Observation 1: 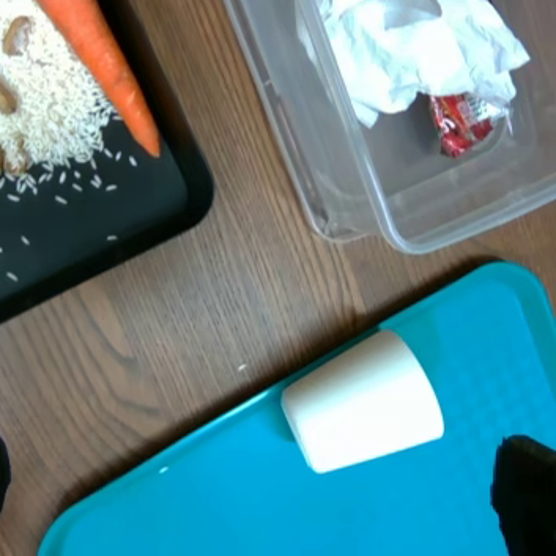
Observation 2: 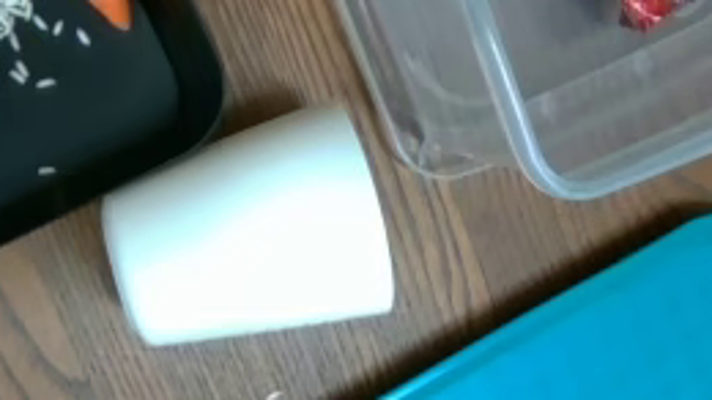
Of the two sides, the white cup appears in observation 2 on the left.
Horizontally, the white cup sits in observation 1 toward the right.
